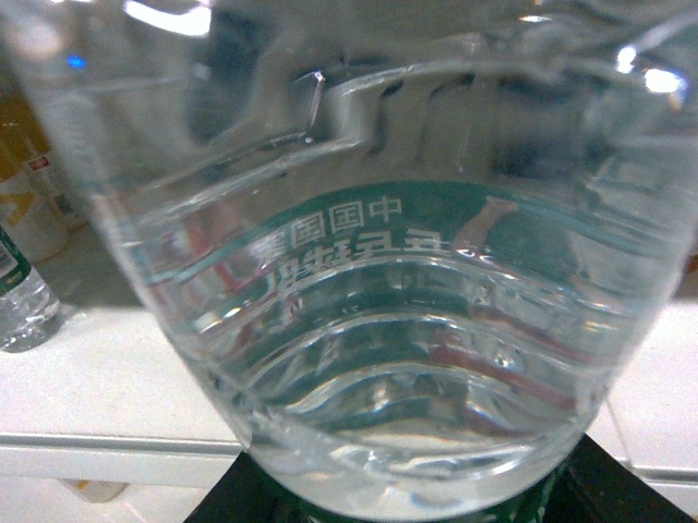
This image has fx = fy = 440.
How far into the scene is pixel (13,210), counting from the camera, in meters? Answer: 0.414 meters
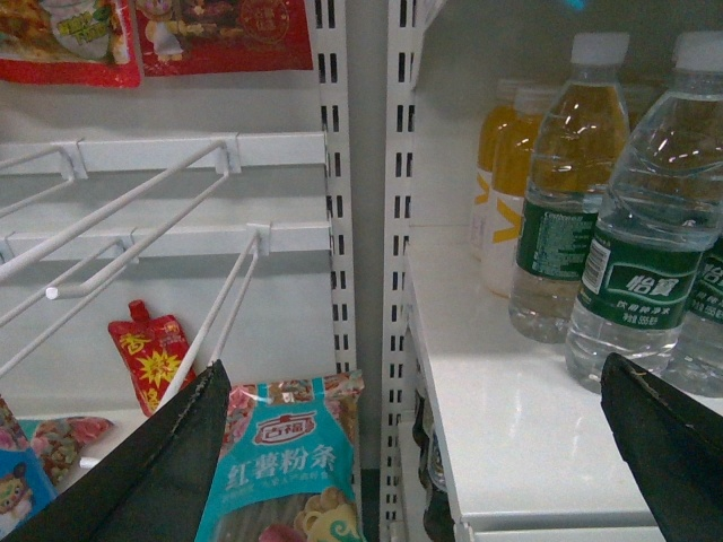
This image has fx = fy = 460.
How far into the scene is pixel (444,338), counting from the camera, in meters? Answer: 0.387 meters
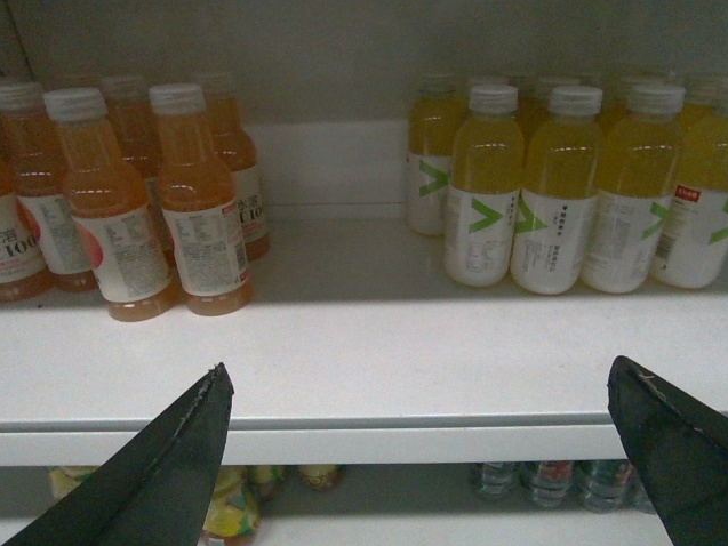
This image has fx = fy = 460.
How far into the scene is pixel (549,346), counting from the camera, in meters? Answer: 0.376 meters
